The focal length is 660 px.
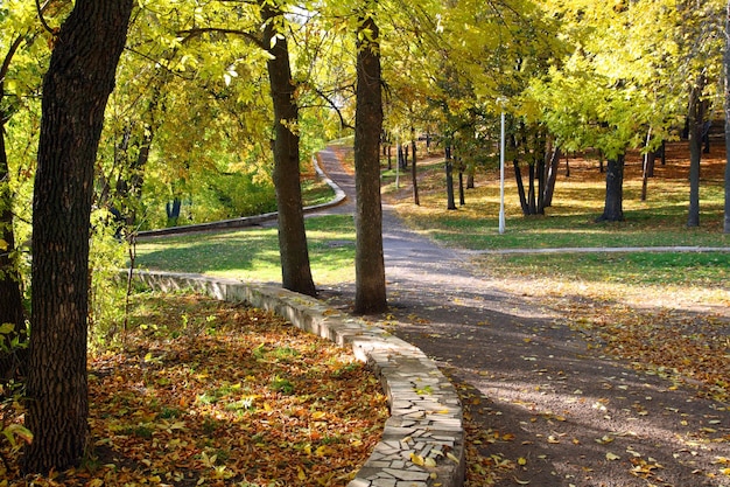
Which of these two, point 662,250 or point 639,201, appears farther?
point 639,201

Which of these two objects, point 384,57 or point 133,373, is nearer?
point 133,373

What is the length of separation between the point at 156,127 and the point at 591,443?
282 inches

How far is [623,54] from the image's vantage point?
16906 millimetres

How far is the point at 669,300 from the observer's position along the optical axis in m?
10.5

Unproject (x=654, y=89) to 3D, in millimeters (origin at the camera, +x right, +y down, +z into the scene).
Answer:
(7665, -4072, 17328)

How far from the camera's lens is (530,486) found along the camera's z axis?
4027mm

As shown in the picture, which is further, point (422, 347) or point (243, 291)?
point (243, 291)

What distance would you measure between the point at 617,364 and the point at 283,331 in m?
3.73

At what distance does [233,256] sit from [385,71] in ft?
32.5

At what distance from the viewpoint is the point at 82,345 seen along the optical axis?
11.6 ft

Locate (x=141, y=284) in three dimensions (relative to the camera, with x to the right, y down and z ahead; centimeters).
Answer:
(-420, 77, 1232)

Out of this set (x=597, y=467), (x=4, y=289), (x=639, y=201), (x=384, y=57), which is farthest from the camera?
(x=639, y=201)

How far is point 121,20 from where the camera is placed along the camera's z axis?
334 cm

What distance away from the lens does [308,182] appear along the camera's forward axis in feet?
164

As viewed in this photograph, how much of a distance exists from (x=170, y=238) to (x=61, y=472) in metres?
22.4

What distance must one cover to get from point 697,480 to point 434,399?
172 cm

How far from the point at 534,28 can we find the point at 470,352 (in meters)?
4.14

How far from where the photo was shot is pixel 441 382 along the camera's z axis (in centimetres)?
506

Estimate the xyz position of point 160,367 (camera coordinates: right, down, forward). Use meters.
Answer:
(-1.94, 1.17, 6.21)

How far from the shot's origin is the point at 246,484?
11.9 feet

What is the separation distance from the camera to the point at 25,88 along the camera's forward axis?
5.52 m

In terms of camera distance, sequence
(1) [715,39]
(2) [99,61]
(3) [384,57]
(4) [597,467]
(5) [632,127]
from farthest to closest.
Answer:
1. (5) [632,127]
2. (1) [715,39]
3. (3) [384,57]
4. (4) [597,467]
5. (2) [99,61]
